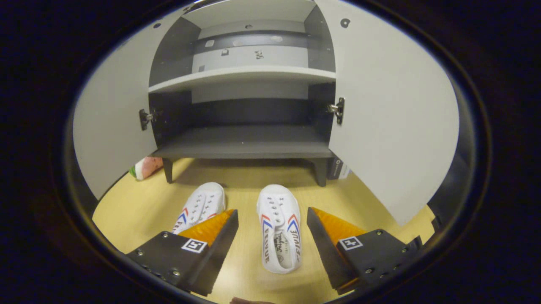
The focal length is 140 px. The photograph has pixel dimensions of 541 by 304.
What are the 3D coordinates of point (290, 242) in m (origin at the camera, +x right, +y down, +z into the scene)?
(0.030, 0.151, 0.167)

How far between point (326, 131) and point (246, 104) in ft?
1.05

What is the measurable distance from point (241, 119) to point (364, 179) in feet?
1.53

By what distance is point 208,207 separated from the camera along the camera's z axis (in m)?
0.22

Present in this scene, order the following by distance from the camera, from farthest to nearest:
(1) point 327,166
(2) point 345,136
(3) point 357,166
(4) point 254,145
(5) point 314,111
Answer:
(5) point 314,111 > (1) point 327,166 > (4) point 254,145 > (2) point 345,136 > (3) point 357,166

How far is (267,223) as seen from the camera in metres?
0.20

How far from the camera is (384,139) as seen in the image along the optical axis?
133 mm

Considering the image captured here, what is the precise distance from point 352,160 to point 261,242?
0.23 metres

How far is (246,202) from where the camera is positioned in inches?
11.60

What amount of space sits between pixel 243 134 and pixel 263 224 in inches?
10.98

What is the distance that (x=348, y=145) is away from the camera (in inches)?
8.82

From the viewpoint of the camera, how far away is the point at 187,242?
0.06 meters

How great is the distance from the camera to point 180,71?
34.5cm

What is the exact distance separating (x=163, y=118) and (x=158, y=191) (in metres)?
0.25

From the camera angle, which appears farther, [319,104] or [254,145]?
[319,104]

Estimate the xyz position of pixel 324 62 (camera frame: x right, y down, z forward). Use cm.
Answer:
(15.1, -29.7, 27.4)

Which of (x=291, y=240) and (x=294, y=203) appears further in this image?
(x=294, y=203)

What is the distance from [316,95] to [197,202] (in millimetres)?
466

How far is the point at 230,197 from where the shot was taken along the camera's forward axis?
1.005 feet

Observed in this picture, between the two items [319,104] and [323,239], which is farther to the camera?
[319,104]

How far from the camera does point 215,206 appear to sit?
0.22 metres

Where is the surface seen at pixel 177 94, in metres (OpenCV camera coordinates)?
(-0.329, -0.243, 0.347)

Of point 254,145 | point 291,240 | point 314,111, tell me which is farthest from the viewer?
point 314,111
